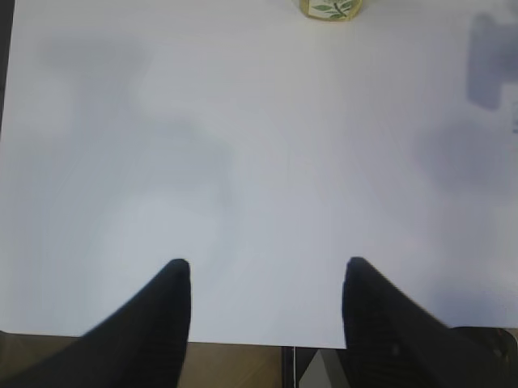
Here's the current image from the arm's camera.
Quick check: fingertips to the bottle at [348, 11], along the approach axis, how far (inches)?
12.3 in or so.
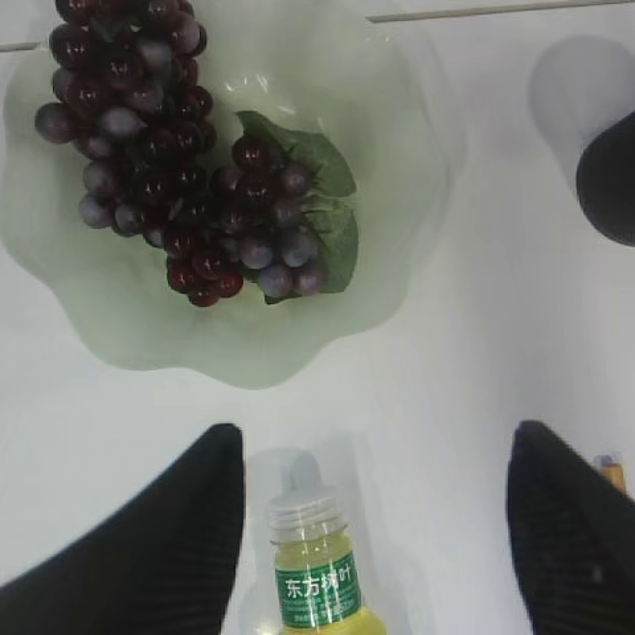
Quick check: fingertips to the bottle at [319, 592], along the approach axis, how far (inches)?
5.6 in or so.
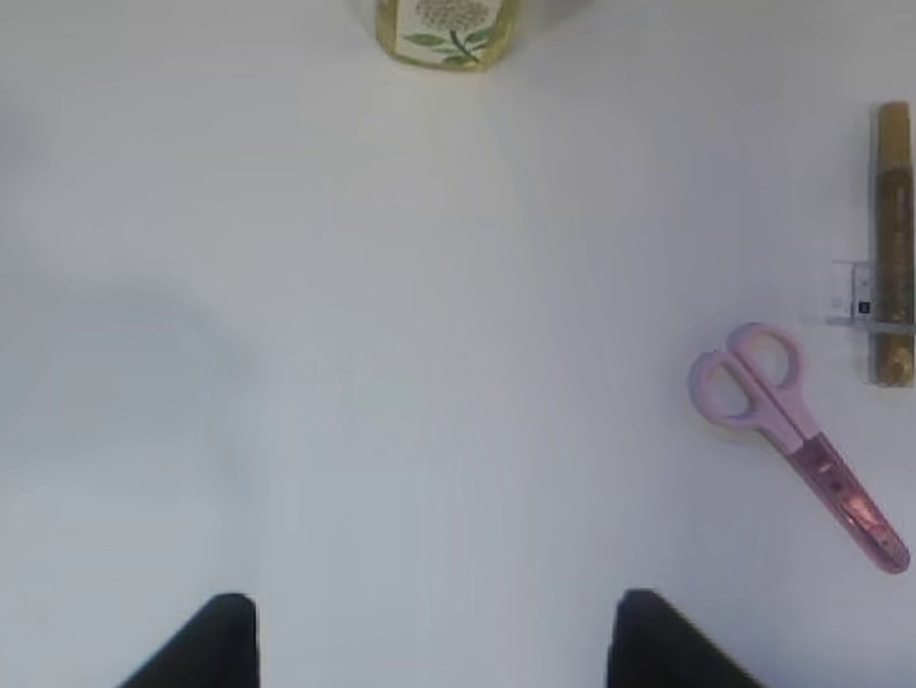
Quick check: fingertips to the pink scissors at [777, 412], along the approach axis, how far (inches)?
10.8 in or so.
